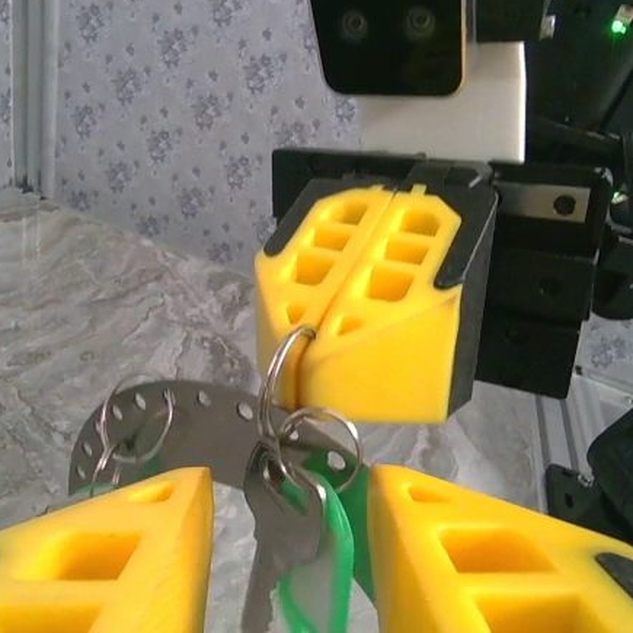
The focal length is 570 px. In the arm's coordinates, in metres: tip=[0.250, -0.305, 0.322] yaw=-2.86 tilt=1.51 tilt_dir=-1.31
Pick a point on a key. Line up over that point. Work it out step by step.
Key: pixel (288, 531)
Where the gripper would land: below the image
Offset right in the image ~ 0.007 m
Offset up in the image ~ 0.017 m
Image right, in the arm's axes = (cos(yaw), sin(yaw)) = (cos(-2.86), sin(-2.86)) = (-0.961, -0.278)
Image up, in the arm's axes = (-sin(yaw), cos(yaw)) = (0.278, -0.961)
Move = offset right * image right + offset up * image up = 0.007 * (-0.961, -0.278) + 0.017 * (0.278, -0.961) = (-0.002, -0.018) m
New position = tip + move = (0.250, -0.305) + (-0.002, -0.018) = (0.248, -0.323) m
Distance to move = sqrt((-0.002)**2 + (-0.018)**2) = 0.018 m
Lined up before the move (within 0.02 m)? 0.018 < 0.02, so yes
